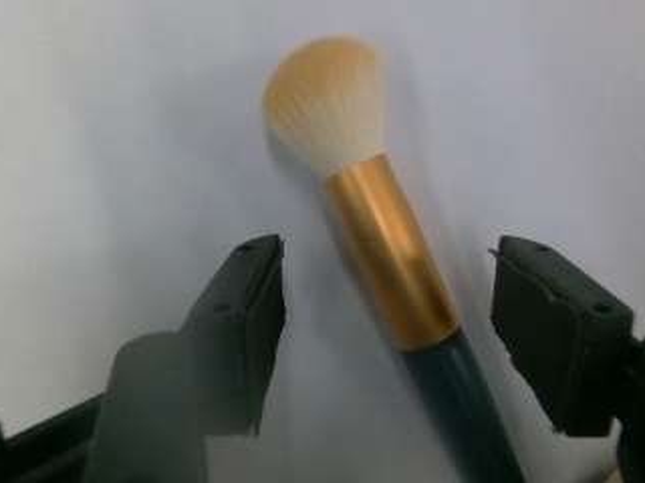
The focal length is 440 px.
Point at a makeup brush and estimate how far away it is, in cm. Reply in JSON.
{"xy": [323, 105], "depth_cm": 9.3}
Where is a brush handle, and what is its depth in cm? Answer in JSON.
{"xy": [444, 367], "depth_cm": 10.6}
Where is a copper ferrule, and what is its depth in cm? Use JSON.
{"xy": [375, 214], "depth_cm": 10.0}
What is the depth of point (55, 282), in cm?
11.7
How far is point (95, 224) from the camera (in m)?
0.12
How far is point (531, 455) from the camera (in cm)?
12.3
